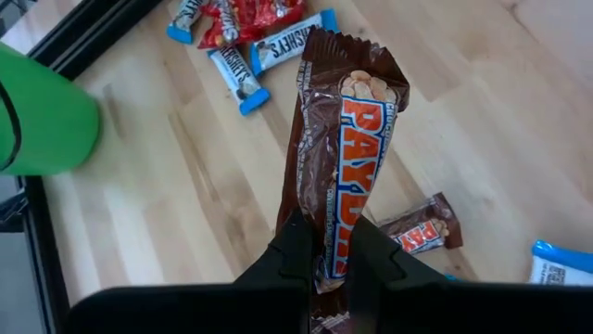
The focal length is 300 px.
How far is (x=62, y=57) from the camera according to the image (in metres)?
0.40

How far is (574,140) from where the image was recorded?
0.688 feet

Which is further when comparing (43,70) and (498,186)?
(43,70)

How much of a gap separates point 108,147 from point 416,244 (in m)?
0.36

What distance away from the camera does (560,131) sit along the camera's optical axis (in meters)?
0.21

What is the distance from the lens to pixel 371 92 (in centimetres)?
9.0

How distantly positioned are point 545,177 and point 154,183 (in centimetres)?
36.0

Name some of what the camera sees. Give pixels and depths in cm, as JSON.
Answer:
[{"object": "brown candy bar", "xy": [347, 149], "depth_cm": 8.4}]

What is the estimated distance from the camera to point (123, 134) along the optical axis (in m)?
0.36

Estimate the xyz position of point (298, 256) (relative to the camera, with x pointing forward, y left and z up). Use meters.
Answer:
(0.069, 0.000, -0.020)

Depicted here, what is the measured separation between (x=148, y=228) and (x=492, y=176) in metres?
0.33

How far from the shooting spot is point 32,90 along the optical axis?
29.4 centimetres

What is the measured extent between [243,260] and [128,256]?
0.480 ft

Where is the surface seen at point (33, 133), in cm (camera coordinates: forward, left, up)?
(29.5, 26.4, 3.7)

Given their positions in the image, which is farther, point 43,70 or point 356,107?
point 43,70

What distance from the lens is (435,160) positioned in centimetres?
23.9

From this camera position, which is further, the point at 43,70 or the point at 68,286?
the point at 68,286

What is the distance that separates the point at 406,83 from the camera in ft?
0.31
